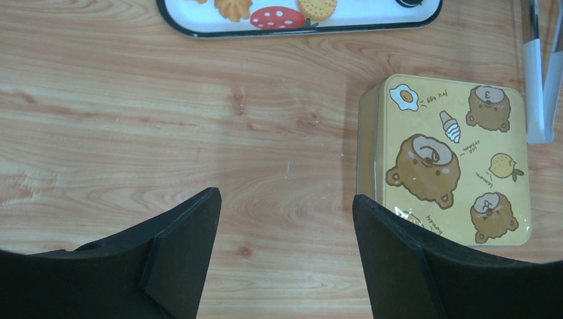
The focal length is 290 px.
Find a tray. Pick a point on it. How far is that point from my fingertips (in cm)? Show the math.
Where the fingertips would meet: pixel (285, 198), depth ≈ 14.9 cm
Tray: pixel (192, 16), depth ≈ 32.7 cm
Ahead = object depth - fingertip depth = 32.7 - 14.9 = 17.8 cm
Right of the fingertips ≈ -10.7 cm
Down from the fingertips ≈ -18.6 cm
Total distance = √(ahead² + right² + down²) = √(17.8² + (-10.7)² + (-18.6)²) = 27.9 cm
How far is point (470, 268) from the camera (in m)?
0.055
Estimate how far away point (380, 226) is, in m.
0.105
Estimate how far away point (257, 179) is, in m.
0.329
